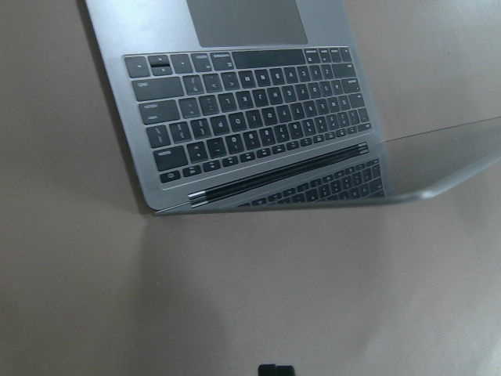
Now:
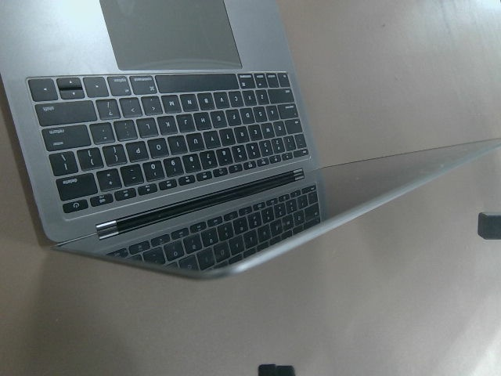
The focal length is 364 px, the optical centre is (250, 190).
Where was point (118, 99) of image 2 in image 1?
[201, 75]
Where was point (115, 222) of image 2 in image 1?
[204, 191]
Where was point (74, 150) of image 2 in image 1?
[167, 124]
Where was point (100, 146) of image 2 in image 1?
[188, 120]
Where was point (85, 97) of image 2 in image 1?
[173, 73]
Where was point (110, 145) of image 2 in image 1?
[196, 119]
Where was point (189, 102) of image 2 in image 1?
[263, 77]
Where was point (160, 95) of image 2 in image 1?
[237, 71]
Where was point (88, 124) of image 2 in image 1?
[177, 99]
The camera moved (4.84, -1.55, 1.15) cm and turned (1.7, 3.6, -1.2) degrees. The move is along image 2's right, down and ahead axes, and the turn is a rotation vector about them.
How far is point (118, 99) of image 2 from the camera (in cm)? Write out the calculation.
In image 1: (201, 75)
Lens distortion: small
Corrected for the turn = (201, 75) rotated by (-1.7, -3.6, 1.2) degrees = (180, 84)
Shift in x = 180 − 118 = 62 px
Pixels from centre = 180 − 250 = -70 px
Depth = (focal length × move right − pixels from centre × move ahead) / shift = (364 × 4.84 − (-70) × 1.15) / 62 = (1761.76 − (-80.5)) / 62 = 1842.26 / 62 = 29.7 cm
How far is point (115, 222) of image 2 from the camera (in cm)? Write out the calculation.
In image 1: (204, 191)
Lens distortion: small
Corrected for the turn = (204, 191) rotated by (-1.7, -3.6, 1.2) degrees = (180, 201)
Shift in x = 180 − 115 = 65 px
Pixels from centre = 180 − 250 = -70 px
Depth = (focal length × move right − pixels from centre × move ahead) / shift = (364 × 4.84 − (-70) × 1.15) / 65 = (1761.76 − (-80.5)) / 65 = 1842.26 / 65 = 28.3 cm
